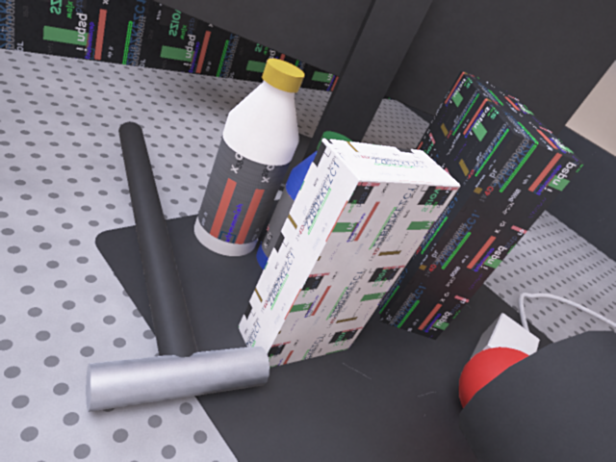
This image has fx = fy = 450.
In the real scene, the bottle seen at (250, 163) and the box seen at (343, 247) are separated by 12.7cm, point to point.
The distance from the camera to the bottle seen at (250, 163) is 35.8cm.
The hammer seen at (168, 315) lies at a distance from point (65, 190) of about 18.1cm.
